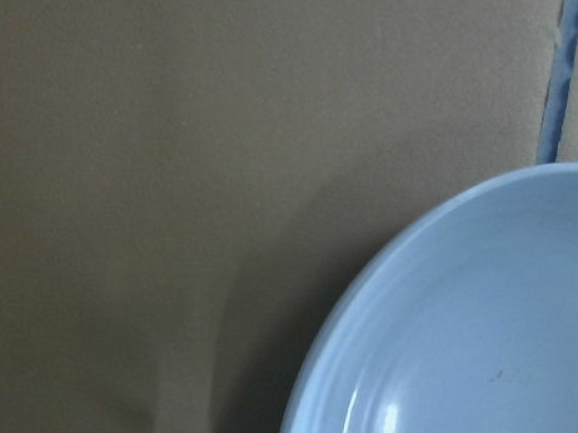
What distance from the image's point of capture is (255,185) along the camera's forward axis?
0.573 feet

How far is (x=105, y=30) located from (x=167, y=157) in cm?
3.6

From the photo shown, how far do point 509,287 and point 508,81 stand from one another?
7.2cm

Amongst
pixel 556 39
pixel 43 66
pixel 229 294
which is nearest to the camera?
pixel 43 66

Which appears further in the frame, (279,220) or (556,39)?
(556,39)

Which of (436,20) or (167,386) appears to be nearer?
(167,386)

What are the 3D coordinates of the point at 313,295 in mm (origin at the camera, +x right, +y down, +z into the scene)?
(8, 25, 183)

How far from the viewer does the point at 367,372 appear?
0.184m

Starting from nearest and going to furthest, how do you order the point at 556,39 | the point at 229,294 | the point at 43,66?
the point at 43,66, the point at 229,294, the point at 556,39

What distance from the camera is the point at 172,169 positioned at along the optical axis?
0.166 m

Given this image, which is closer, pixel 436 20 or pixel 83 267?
pixel 83 267

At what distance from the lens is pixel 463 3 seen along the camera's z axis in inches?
7.61

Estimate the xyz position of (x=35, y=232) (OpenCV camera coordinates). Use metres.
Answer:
(-0.066, 0.004, 0.156)

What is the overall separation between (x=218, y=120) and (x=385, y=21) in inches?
2.47

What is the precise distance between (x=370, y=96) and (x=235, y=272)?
69 mm

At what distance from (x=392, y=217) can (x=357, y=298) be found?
0.040m

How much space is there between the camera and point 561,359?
214mm

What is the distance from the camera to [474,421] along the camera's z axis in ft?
0.666

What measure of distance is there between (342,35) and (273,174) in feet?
0.157

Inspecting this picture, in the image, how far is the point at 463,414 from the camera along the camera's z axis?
20.1cm

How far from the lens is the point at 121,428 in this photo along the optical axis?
0.547 feet

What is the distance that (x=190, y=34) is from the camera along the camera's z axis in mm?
166

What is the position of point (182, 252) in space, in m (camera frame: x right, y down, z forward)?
(-0.031, 0.010, 0.169)
